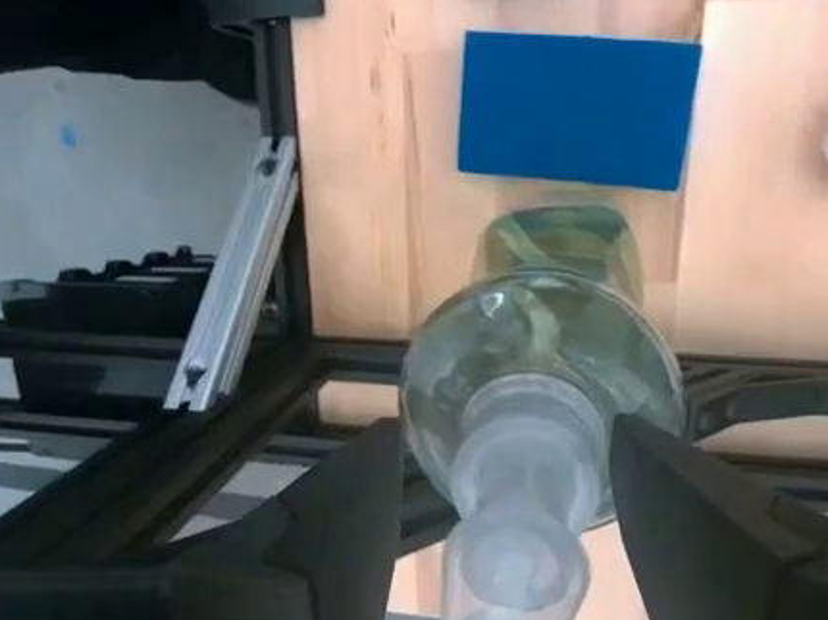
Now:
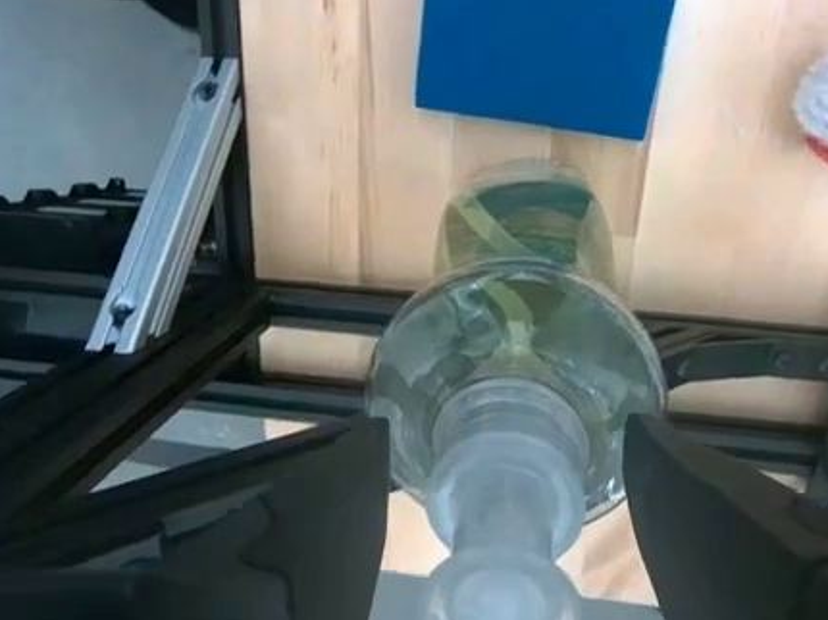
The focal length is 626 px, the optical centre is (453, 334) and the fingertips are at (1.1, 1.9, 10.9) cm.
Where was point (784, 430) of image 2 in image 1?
out of view
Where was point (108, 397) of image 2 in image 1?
[184, 452]
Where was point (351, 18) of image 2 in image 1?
[396, 94]
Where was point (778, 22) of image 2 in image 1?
[804, 74]
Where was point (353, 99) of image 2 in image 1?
[400, 168]
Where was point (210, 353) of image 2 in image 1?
[275, 407]
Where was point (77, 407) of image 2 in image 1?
[157, 462]
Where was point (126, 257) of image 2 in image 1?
[198, 321]
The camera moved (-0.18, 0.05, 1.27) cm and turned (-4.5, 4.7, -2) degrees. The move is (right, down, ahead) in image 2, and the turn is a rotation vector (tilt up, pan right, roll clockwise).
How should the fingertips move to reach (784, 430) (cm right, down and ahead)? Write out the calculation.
Match in image 1: out of view, so can't triangulate
Depth ≈ 31.4 cm
Right of the camera ≈ 16.8 cm
Down from the camera ≈ 4.8 cm
Offset = (right, down, depth) − fingertips = (16.8, 4.8, 31.4) − (1.1, 1.9, 10.9) = (15.7, 2.9, 20.5) cm
If I closed now, would that point be between the fingertips? no
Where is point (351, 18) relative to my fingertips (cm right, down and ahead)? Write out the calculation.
Match in image 1: (396, 94)
Lens distortion: small, but the point shifts too little to triangulate reliably
Depth ≈ 28.5 cm
Right of the camera = (x − centre x) × depth / focal length = (351 − 453) × 28.5 / 626 = -4.6 cm
Down from the camera = (y − centre y) × depth / focal length = (18 − 334) × 28.5 / 626 = -14.4 cm
Offset = (right, down, depth) − fingertips = (-4.6, -14.4, 28.5) − (1.1, 1.9, 10.9) = (-5.7, -16.3, 17.6) cm
If I closed now, would that point be between the fingertips? no
